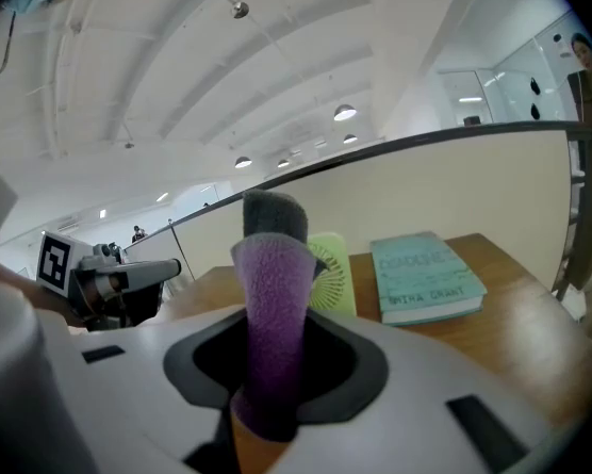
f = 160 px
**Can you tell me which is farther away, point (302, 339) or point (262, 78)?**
Point (262, 78) is more distant.

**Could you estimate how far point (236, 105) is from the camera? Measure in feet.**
10.1 ft, roughly.

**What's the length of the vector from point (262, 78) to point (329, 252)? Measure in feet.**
Roughly 13.7 ft.

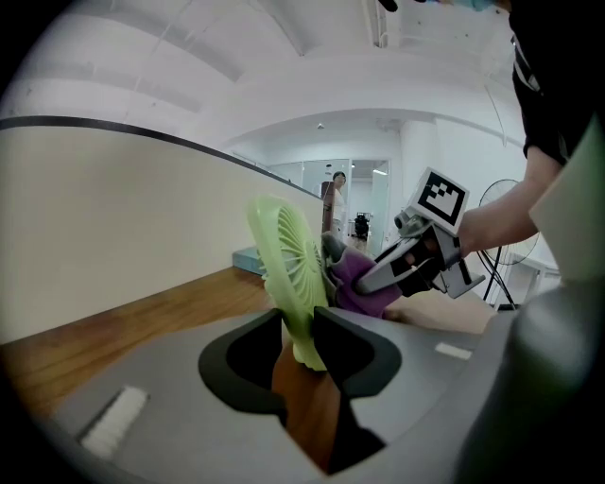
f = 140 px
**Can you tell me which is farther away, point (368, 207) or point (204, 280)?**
Point (368, 207) is more distant.

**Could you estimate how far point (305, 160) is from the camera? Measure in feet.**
11.4 ft, roughly.

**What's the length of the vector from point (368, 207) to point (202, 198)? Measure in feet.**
Roughly 14.4 ft.

